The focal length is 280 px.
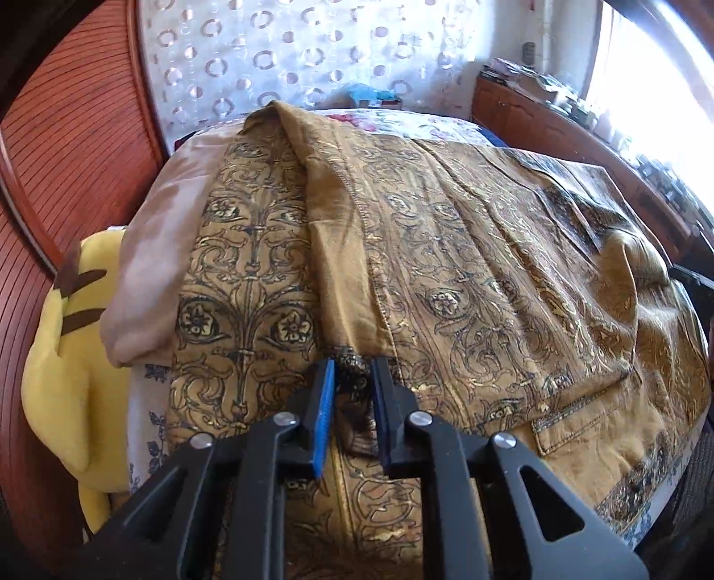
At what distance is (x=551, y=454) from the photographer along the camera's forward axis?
0.095m

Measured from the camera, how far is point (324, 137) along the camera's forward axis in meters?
0.171

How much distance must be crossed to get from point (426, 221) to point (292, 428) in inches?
5.98

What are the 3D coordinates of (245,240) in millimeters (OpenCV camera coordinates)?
(-56, -29, 132)

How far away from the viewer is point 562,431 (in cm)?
10.2

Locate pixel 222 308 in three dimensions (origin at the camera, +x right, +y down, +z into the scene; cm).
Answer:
(-5.8, 0.5, 11.2)

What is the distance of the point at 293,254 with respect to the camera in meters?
0.131

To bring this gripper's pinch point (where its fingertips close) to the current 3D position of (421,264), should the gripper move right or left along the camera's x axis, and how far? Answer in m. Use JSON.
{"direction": "right", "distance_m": 0.039}

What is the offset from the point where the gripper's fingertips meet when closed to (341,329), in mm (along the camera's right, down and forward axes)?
(-5, -22, -21)

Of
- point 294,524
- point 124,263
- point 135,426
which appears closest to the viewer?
point 294,524

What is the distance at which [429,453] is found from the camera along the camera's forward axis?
0.062 m

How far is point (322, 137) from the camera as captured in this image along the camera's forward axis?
0.170 metres

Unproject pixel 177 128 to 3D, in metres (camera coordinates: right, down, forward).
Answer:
(-1.266, -1.206, 1.380)

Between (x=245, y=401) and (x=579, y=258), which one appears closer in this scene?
(x=245, y=401)

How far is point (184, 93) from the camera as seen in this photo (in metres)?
1.195

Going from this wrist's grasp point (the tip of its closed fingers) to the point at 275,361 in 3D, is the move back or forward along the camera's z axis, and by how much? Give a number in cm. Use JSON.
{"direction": "back", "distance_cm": 2.3}

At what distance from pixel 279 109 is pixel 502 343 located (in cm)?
23.6

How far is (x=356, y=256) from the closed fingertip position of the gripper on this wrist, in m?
0.054

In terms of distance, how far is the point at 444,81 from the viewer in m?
1.500

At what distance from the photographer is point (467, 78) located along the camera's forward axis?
4.865ft

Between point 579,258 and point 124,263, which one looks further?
point 579,258

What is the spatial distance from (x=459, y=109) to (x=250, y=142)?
7.402 ft

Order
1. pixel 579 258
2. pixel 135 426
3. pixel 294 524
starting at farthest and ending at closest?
pixel 579 258
pixel 135 426
pixel 294 524

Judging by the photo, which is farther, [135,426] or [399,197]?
[399,197]

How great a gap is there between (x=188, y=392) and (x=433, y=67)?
7.334 ft

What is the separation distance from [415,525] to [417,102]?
2.239m
